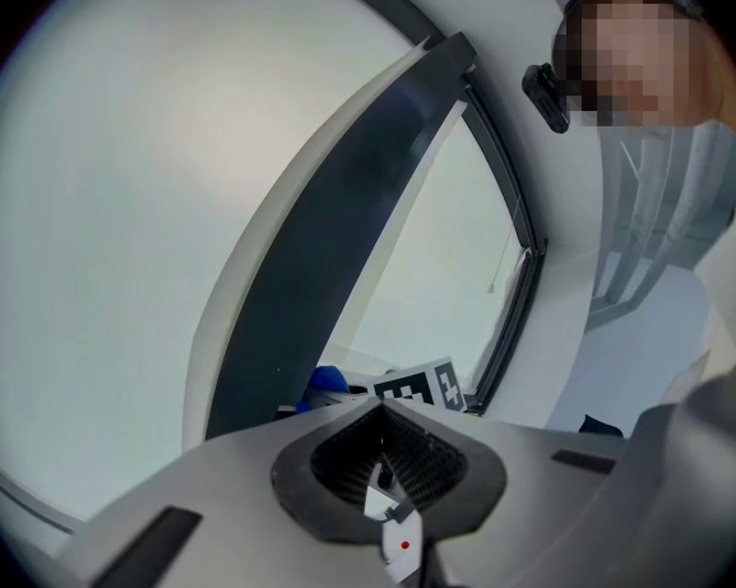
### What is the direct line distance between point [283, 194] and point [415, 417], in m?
0.218 m

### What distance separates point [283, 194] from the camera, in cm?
18.0 cm

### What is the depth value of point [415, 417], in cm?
7.6 cm

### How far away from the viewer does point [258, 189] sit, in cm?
21.6 cm

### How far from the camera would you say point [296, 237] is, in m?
0.176 m

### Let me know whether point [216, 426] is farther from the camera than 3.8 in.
Yes

